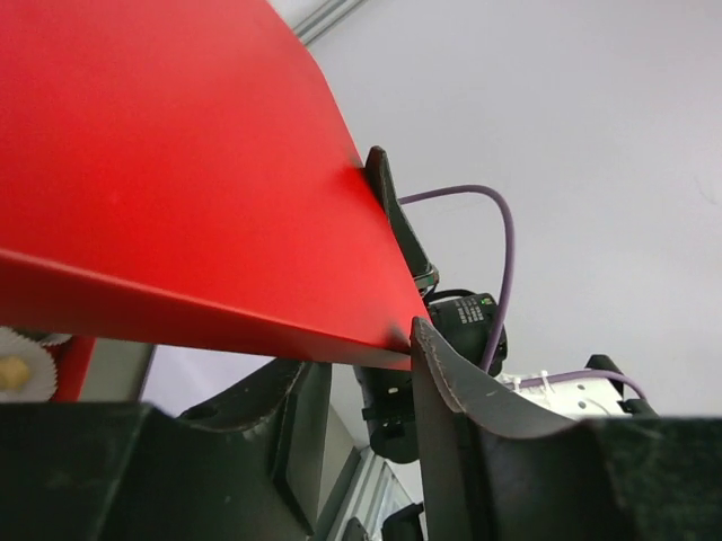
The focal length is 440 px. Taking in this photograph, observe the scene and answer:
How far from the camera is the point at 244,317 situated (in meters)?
0.085

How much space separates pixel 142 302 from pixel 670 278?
858 mm

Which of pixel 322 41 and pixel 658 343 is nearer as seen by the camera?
pixel 658 343

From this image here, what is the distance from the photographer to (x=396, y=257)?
8.37 inches

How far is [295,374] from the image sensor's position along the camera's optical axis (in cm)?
9.4

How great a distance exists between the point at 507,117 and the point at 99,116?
2.561 feet

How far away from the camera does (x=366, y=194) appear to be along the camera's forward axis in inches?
8.65

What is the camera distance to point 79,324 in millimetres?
65

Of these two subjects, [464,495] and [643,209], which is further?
[643,209]

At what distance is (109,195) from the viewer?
6.9 cm

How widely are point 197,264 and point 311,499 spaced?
0.195 feet

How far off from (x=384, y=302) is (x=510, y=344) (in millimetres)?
694

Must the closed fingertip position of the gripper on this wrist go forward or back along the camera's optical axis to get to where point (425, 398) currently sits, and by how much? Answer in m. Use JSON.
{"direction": "back", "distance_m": 0.055}

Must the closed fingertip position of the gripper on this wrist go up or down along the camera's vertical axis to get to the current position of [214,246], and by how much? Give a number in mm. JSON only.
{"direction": "up", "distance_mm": 24}

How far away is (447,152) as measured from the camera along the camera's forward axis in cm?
78.9

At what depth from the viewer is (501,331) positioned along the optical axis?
335 mm

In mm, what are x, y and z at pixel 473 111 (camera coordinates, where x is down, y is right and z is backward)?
(-282, 187, -772)

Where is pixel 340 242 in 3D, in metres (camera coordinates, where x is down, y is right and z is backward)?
(-0.010, -0.009, -0.152)

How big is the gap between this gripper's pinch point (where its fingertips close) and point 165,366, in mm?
441

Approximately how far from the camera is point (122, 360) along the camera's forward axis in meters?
0.466

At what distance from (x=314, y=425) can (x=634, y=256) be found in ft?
2.591

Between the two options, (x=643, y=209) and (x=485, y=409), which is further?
(x=643, y=209)

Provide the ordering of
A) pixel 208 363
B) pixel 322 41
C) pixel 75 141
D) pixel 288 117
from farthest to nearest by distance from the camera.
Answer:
pixel 322 41 > pixel 208 363 > pixel 288 117 > pixel 75 141

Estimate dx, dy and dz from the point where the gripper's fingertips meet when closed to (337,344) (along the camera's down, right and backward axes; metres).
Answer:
(0.000, -0.009, 0.031)

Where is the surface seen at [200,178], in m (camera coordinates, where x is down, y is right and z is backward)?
(-0.020, -0.036, -0.095)

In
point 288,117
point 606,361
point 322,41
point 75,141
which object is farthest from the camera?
point 322,41

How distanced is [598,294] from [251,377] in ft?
2.584
